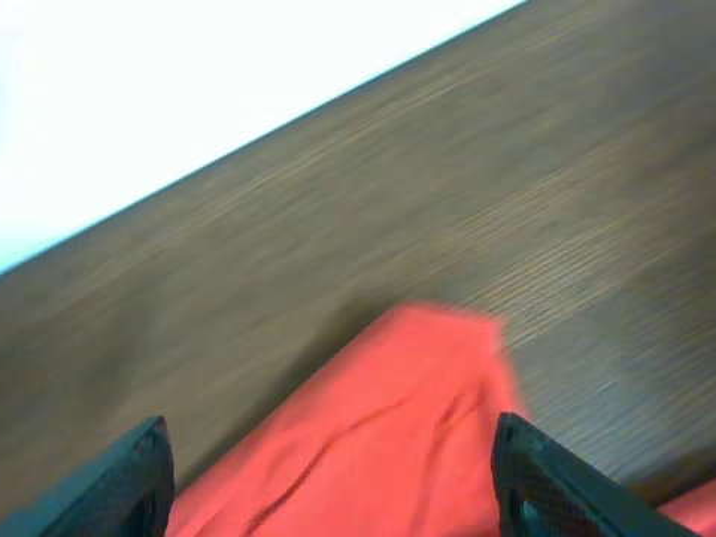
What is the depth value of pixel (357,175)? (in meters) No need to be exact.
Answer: 0.24
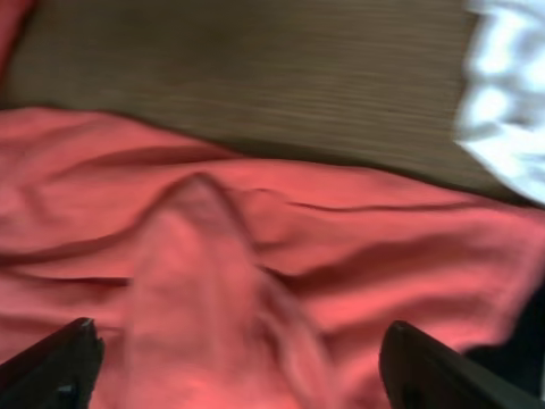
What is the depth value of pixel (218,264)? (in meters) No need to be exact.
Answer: 0.23
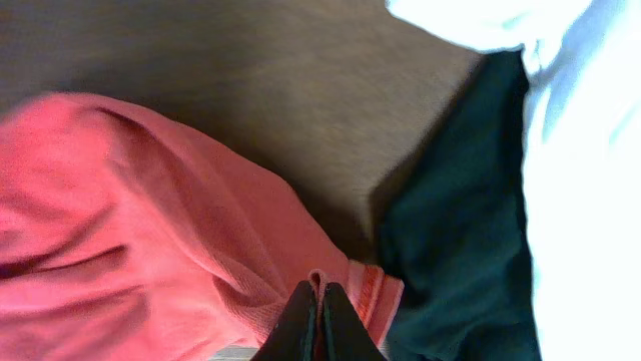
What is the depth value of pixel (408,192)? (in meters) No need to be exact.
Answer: 0.19
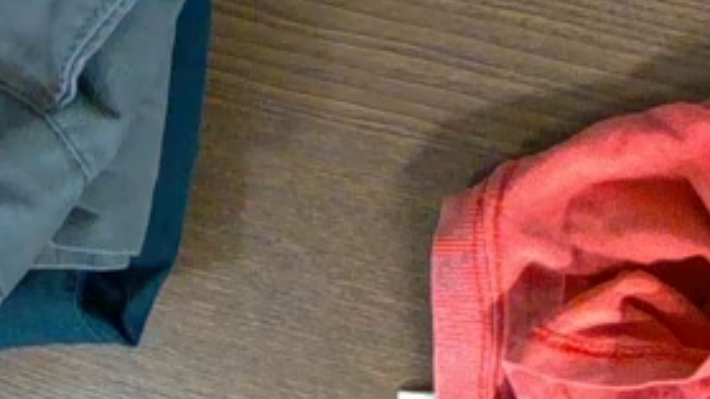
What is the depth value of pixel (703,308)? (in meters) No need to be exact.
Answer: 0.24
